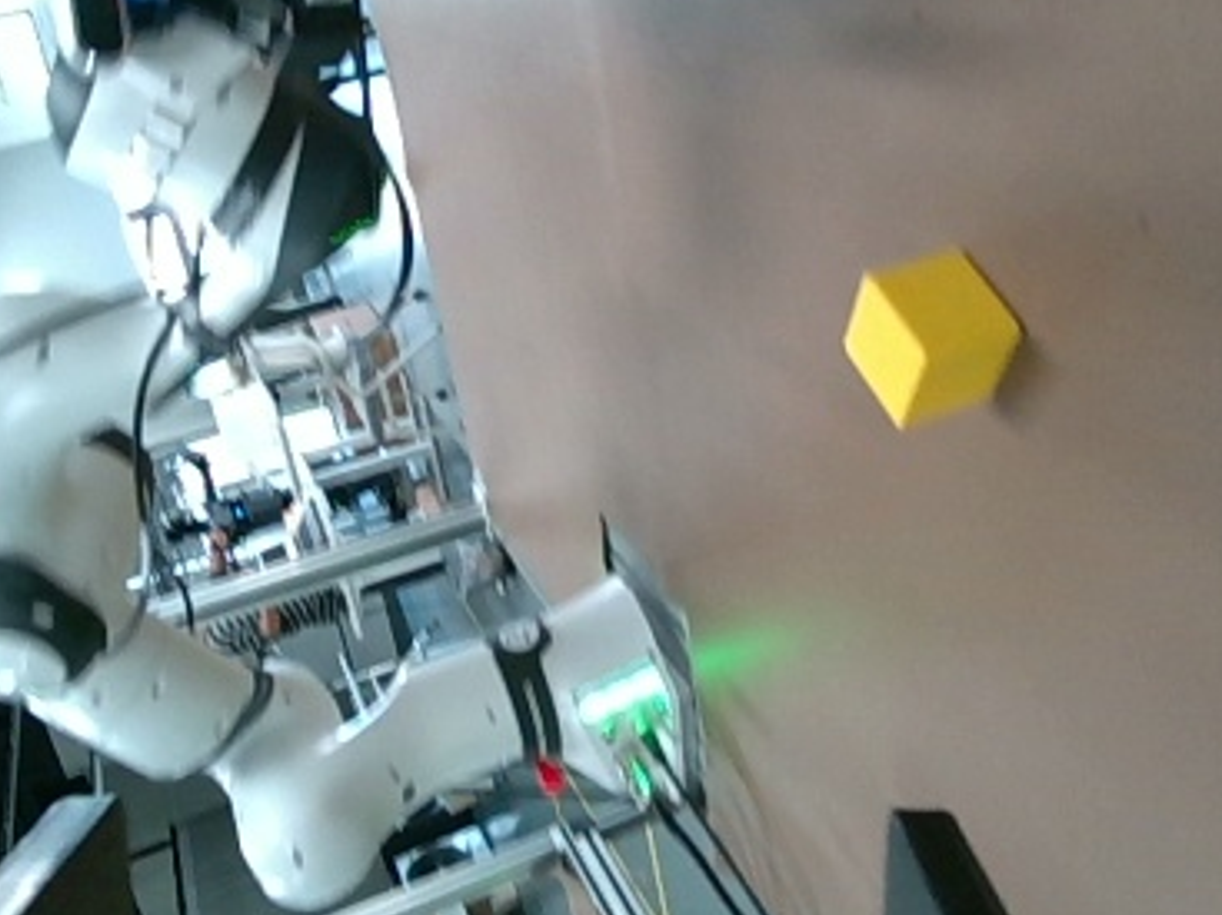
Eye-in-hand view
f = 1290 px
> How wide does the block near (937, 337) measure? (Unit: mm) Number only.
64
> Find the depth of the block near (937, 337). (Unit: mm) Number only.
528
